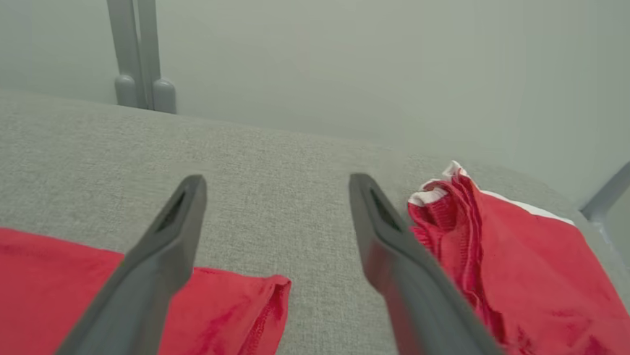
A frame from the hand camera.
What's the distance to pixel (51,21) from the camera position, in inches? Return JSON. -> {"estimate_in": 21.0}
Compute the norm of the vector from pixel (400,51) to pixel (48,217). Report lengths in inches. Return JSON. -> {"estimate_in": 21.7}
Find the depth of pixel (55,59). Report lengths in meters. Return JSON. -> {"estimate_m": 0.579}
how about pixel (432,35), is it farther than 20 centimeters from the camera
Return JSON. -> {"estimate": true}
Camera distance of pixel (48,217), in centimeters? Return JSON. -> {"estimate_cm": 22.2}
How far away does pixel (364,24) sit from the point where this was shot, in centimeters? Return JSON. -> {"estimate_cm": 56.8}
